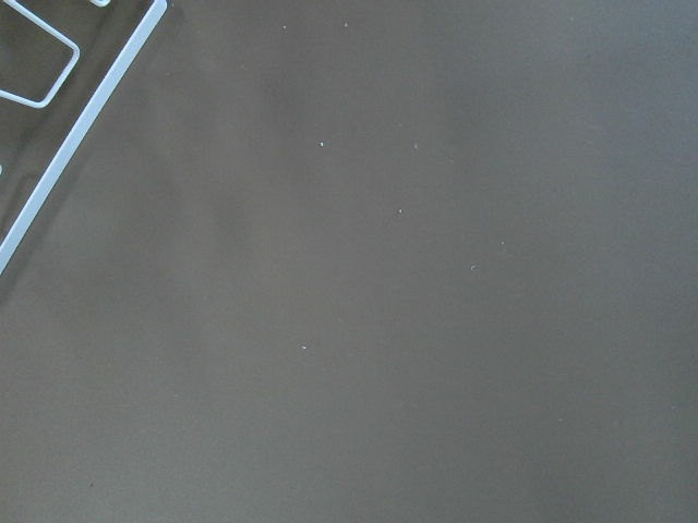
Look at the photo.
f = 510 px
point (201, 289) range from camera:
32.7cm
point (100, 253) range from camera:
32.4cm
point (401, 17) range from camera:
32.3cm
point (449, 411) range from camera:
33.5cm
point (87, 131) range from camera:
32.0cm
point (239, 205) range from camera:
32.5cm
